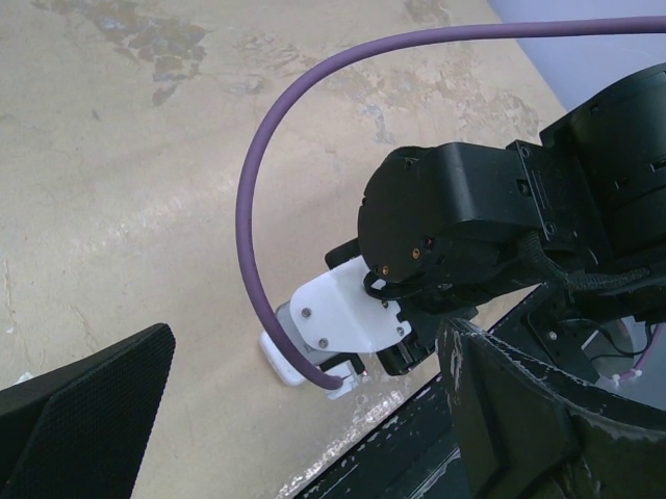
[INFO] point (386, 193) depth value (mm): 205
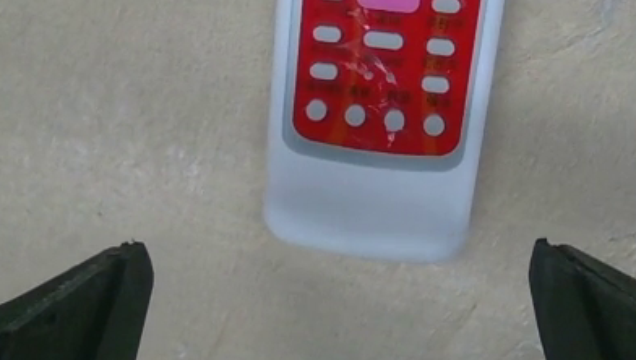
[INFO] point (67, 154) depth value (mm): 205
